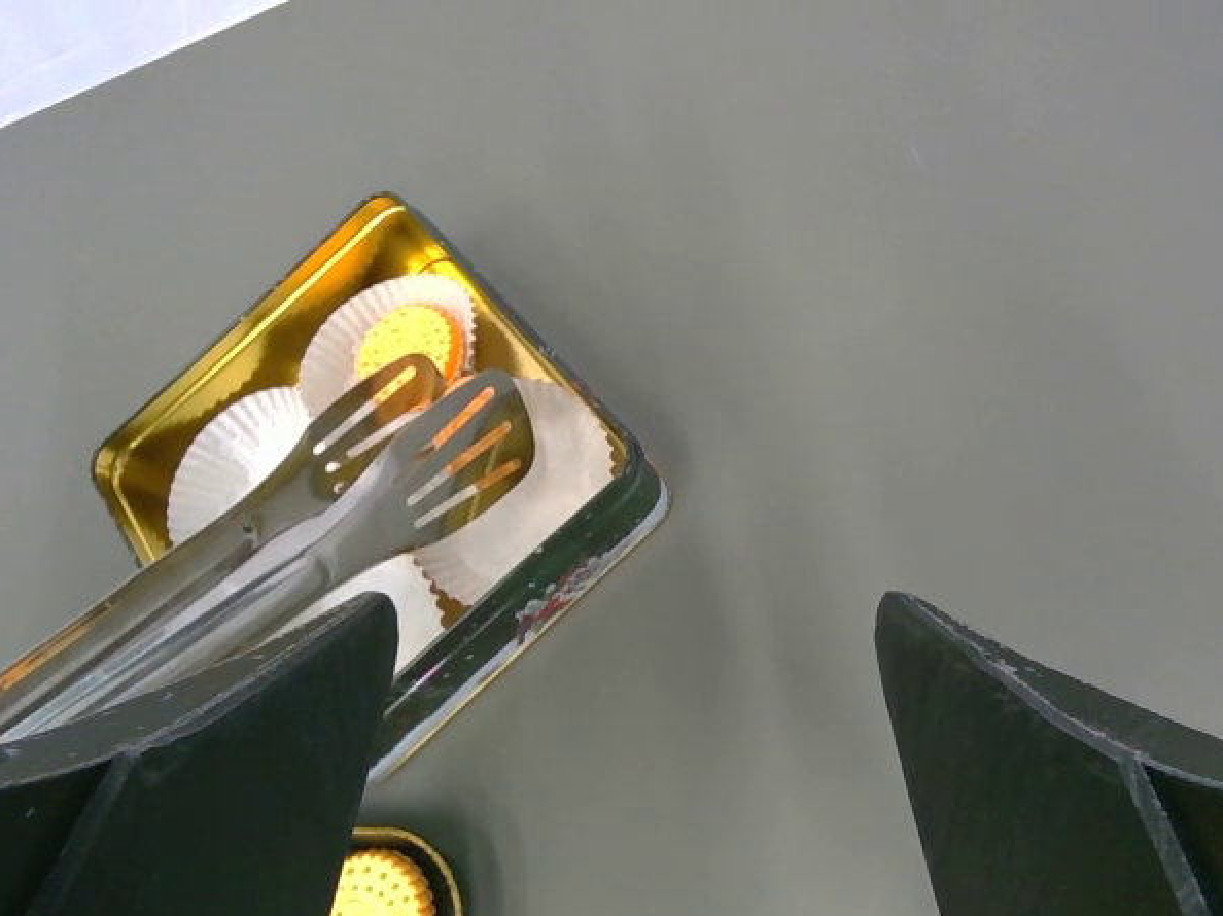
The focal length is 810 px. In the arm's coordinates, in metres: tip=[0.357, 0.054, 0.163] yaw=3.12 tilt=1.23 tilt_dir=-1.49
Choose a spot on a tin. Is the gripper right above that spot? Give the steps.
Tin: pixel (141, 441)
Spot straight below the gripper: (757, 695)
Offset right in the image ≈ -0.243 m
Offset up in the image ≈ 0.105 m
Image right, in the arm's axes = (cos(yaw), sin(yaw)) = (cos(3.12), sin(3.12)) = (-1.000, 0.022)
Image up, in the arm's axes = (-sin(yaw), cos(yaw)) = (-0.022, -1.000)
Move = offset right * image right + offset up * image up = -0.243 * (-1.000, 0.022) + 0.105 * (-0.022, -1.000) = (0.241, -0.110) m
Goal = tip + move = (0.357, 0.054) + (0.241, -0.110) = (0.598, -0.056) m
Distance to move = sqrt(0.241^2 + (-0.110)^2) = 0.265 m
Lined up (within 0.02 m)? 0.265 >= 0.02, so no
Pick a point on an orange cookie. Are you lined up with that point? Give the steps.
Orange cookie: pixel (388, 334)
Spot straight below the gripper: (757, 695)
Offset right in the image ≈ -0.148 m
Offset up in the image ≈ 0.154 m
Image right, in the arm's axes = (cos(yaw), sin(yaw)) = (cos(3.12), sin(3.12)) = (-1.000, 0.022)
Image up, in the arm's axes = (-sin(yaw), cos(yaw)) = (-0.022, -1.000)
Move = offset right * image right + offset up * image up = -0.148 * (-1.000, 0.022) + 0.154 * (-0.022, -1.000) = (0.145, -0.157) m
Goal = tip + move = (0.357, 0.054) + (0.145, -0.157) = (0.502, -0.103) m
Distance to move = sqrt(0.145^2 + (-0.157)^2) = 0.214 m
Lined up (within 0.02 m)? 0.214 >= 0.02, so no
